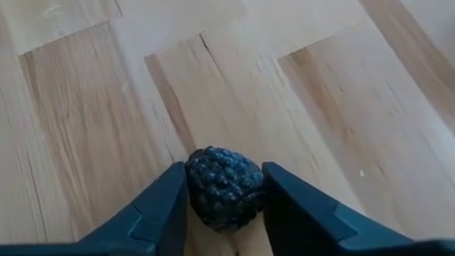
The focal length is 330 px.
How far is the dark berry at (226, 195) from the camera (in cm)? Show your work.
True size ≈ 2.5 cm
Edge pixels: (223, 148), (229, 230)
Size in pixels = √((229 - 223)² + (230 - 148)²) = 82 px
Distance = focal length · true size / size in pixels = 330 · 2.5 / 82 = 10.1 cm
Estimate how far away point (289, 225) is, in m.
0.080
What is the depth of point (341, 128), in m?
0.118
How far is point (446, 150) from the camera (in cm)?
11.6
